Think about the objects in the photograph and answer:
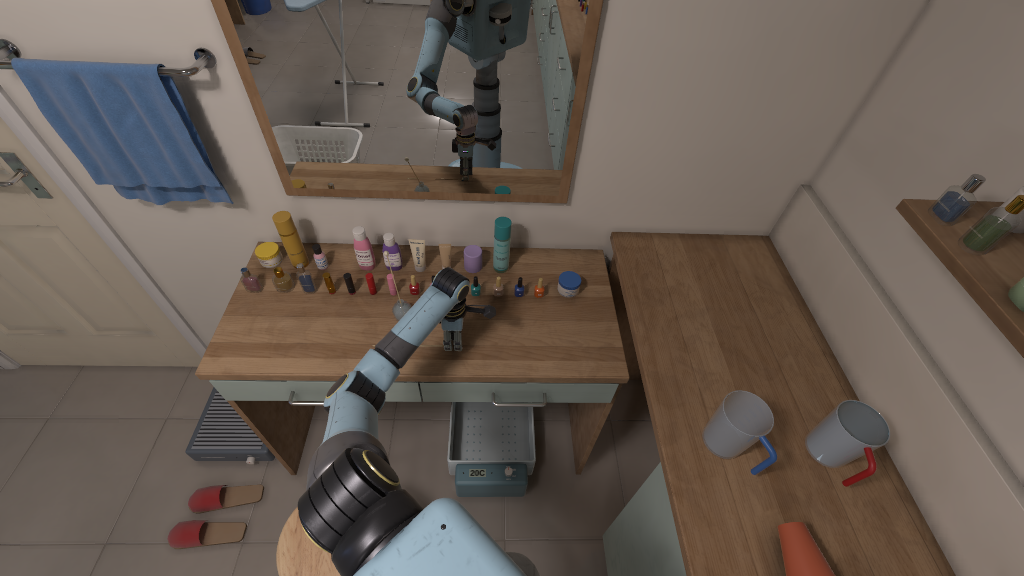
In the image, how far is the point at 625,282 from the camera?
133.9 cm

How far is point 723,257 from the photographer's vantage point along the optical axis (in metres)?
1.427

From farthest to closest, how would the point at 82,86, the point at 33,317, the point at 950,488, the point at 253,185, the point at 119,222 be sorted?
the point at 33,317 > the point at 119,222 > the point at 253,185 > the point at 82,86 > the point at 950,488

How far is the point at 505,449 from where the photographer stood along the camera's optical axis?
6.073ft

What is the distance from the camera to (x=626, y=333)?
183.9cm

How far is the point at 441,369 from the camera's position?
3.983 feet

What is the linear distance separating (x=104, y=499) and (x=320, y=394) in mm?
1143

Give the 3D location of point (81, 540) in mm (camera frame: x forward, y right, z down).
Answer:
(1597, -1467, 860)

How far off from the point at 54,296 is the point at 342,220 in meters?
1.168

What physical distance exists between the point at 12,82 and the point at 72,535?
1464mm

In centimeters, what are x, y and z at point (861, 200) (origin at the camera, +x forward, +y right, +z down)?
(116.9, 87.2, -21.8)

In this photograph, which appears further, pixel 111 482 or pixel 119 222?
pixel 111 482

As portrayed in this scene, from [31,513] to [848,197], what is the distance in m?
2.786

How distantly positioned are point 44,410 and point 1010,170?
3.044 m

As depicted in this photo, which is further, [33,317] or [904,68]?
[33,317]

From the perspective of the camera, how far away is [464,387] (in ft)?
4.089

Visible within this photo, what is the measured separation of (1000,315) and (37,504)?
2678 mm

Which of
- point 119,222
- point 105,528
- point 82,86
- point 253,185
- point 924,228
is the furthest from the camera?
point 105,528

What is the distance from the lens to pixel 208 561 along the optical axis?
1.577 m

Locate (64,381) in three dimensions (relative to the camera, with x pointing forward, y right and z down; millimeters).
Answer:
(1970, -1882, 393)

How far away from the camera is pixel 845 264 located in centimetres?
117.8

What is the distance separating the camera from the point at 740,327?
4.114 ft

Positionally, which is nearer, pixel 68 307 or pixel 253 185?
pixel 253 185
